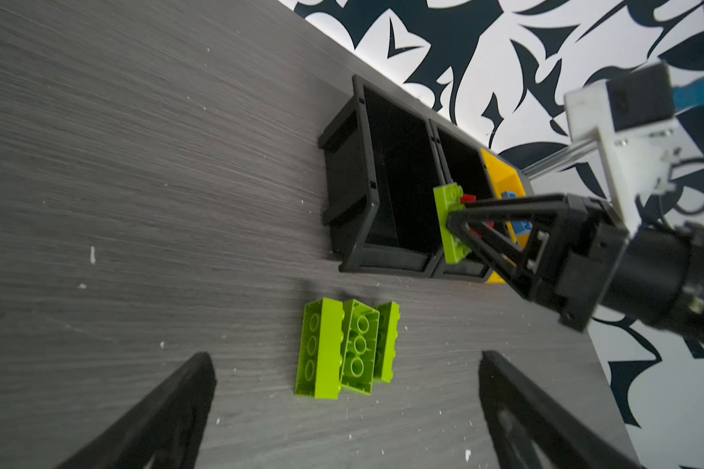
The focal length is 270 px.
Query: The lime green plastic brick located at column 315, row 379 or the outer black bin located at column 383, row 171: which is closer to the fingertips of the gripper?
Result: the lime green plastic brick
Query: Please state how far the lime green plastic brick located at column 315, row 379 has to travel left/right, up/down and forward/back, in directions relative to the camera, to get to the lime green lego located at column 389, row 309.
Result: right 6.2 centimeters, up 2.4 centimeters and forward 6.5 centimeters
